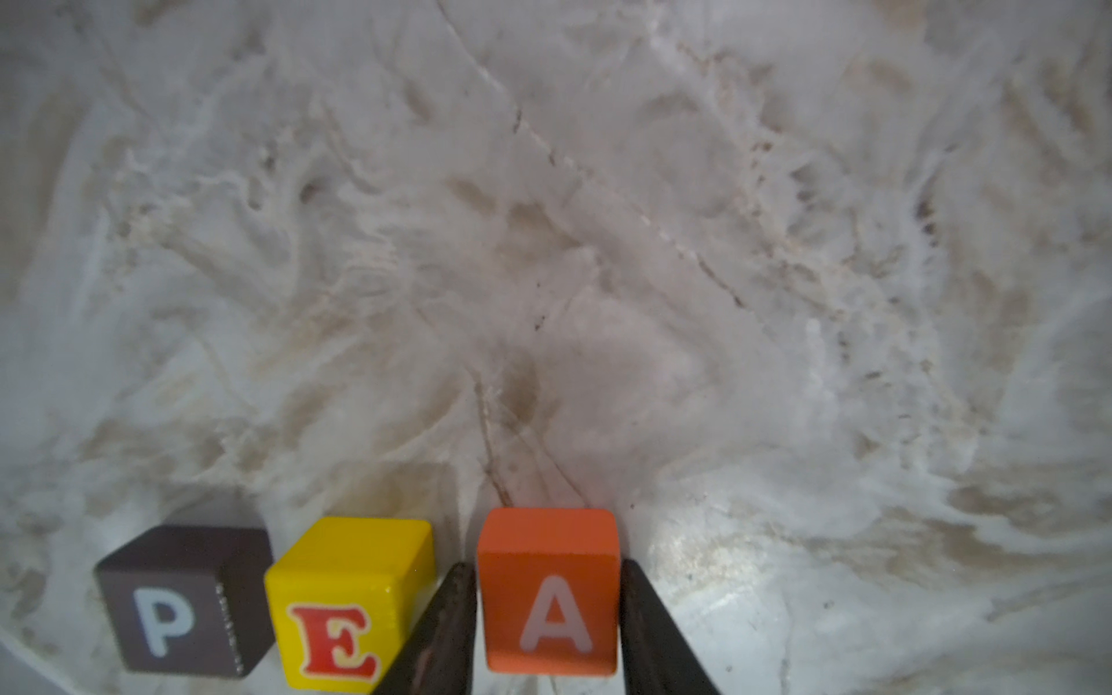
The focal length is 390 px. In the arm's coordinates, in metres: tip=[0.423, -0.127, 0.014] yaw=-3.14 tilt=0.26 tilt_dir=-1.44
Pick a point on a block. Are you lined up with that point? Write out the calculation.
Block: pixel (551, 591)
Where the gripper would land: (550, 583)
Offset right in the image ~ 0.001 m
Offset up in the image ~ 0.009 m (measured parallel to the ground, though from here the point appears below the landing spot)
Image right, in the arm's axes = (cos(yaw), sin(yaw)) = (cos(-3.14), sin(-3.14)) = (-1.000, -0.002)
Image up, in the arm's axes = (-sin(yaw), cos(yaw)) = (0.002, -1.000)
Move = offset right * image right + offset up * image up = 0.001 * (-1.000, -0.002) + 0.009 * (0.002, -1.000) = (-0.001, -0.009) m
Goal = tip + move = (0.423, -0.127) + (-0.001, -0.009) = (0.422, -0.136) m
Distance to move = sqrt((-0.001)**2 + (-0.009)**2) = 0.009 m
Lined up (within 0.02 m)? 0.009 < 0.02, so yes
